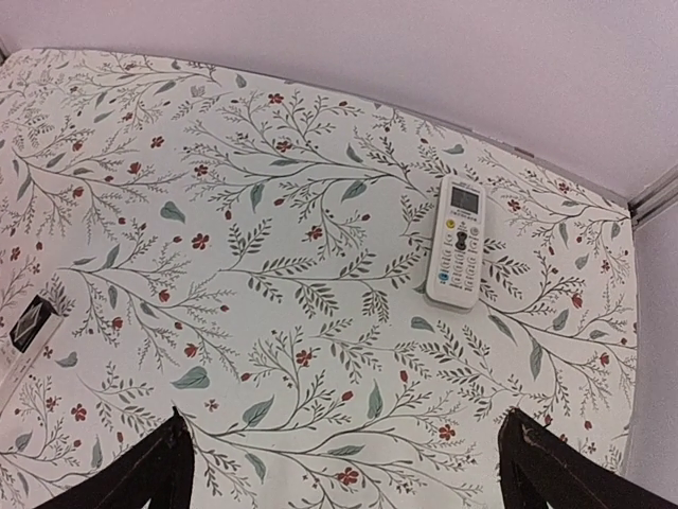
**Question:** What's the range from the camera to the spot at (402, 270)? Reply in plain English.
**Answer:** Seen from the camera, the spot at (402, 270) lies at a depth of 32.6 centimetres.

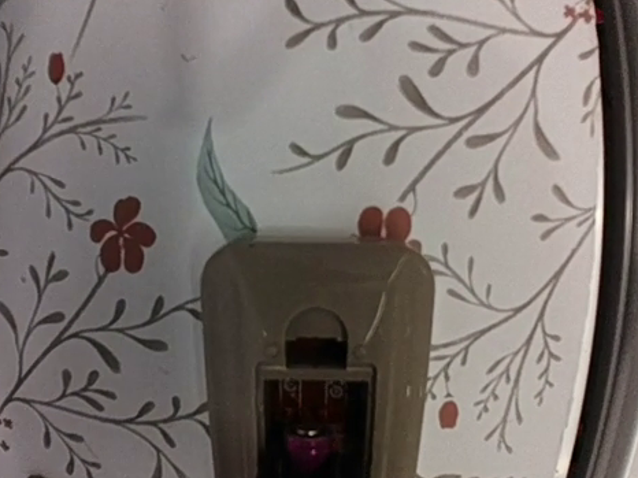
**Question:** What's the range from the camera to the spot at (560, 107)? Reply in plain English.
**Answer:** Seen from the camera, the spot at (560, 107) lies at a depth of 10.3 centimetres.

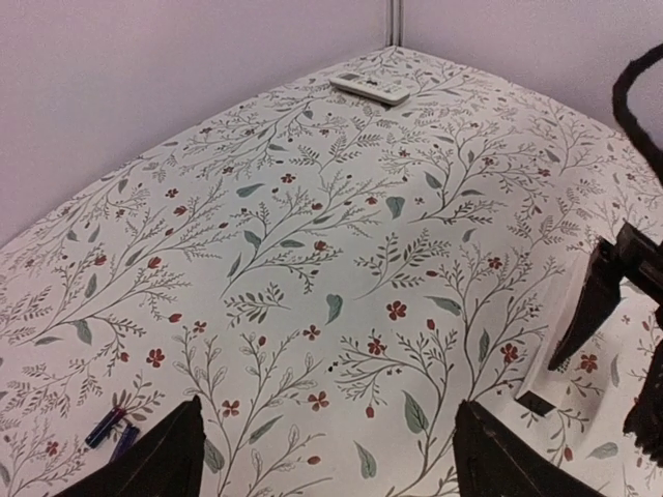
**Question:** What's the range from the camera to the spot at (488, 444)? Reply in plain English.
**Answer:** Seen from the camera, the spot at (488, 444) lies at a depth of 7.0 centimetres.

